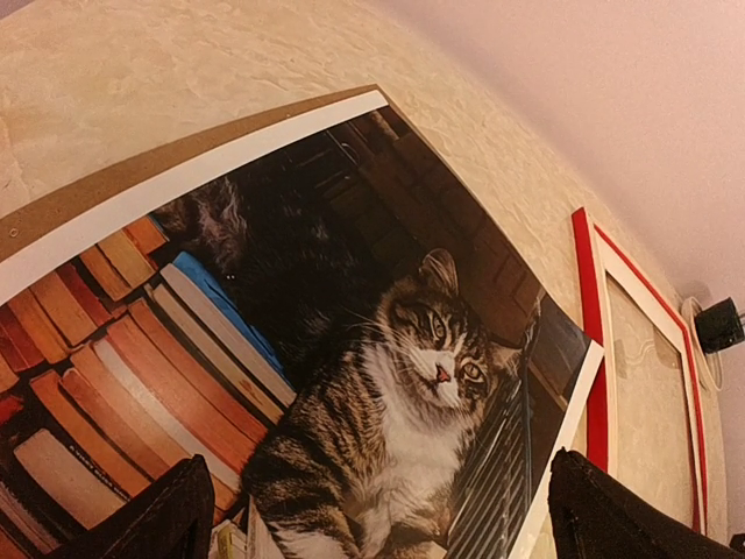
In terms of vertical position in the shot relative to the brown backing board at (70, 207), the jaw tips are further down.
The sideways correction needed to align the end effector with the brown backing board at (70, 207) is 14 centimeters left.
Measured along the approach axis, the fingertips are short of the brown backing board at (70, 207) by 9 centimeters.
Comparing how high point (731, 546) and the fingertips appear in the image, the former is lower.
